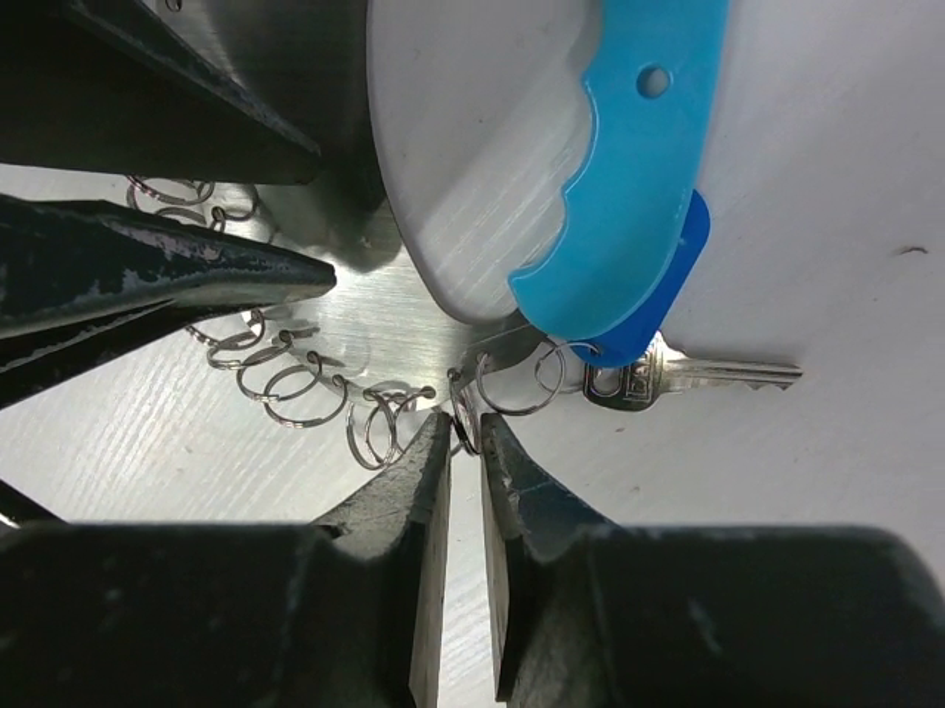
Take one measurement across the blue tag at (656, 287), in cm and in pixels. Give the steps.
Actual span ≈ 4.3 cm
Edges: (595, 365), (710, 220)
Apparent span = √((710 - 595)² + (365 - 220)²) = 185 px
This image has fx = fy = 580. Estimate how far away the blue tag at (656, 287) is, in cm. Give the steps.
Depth = focal length × actual span / apparent span = 580 × 4.3 / 185 = 13.5 cm
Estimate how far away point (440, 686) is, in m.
0.220
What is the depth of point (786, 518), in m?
0.162
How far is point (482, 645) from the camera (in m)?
0.206
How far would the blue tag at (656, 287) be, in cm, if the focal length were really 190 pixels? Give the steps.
Depth = focal length × actual span / apparent span = 190 × 4.3 / 185 = 4.4 cm
